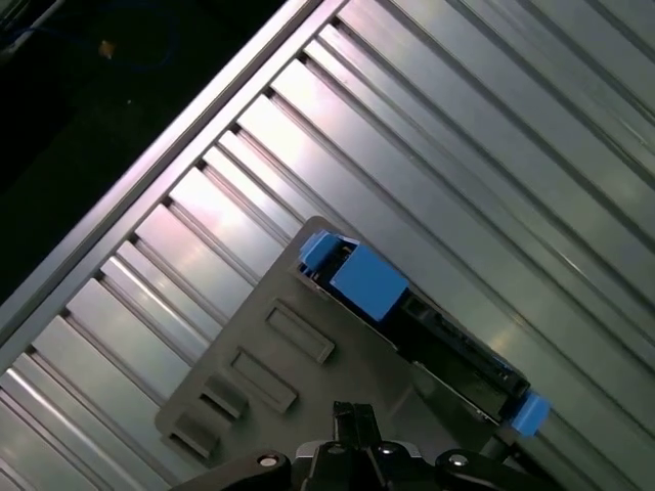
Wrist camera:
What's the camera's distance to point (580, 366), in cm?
32.6 cm

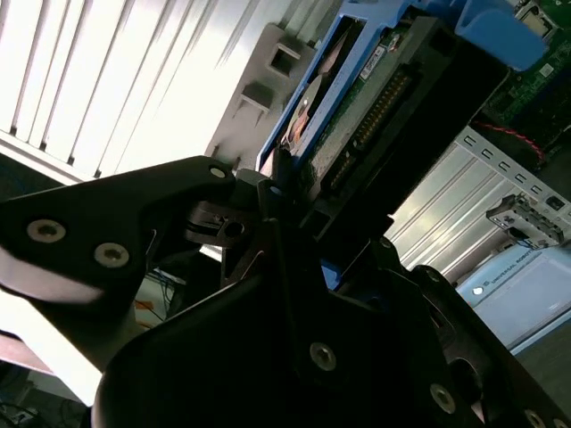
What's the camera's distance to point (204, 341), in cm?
6.6 cm

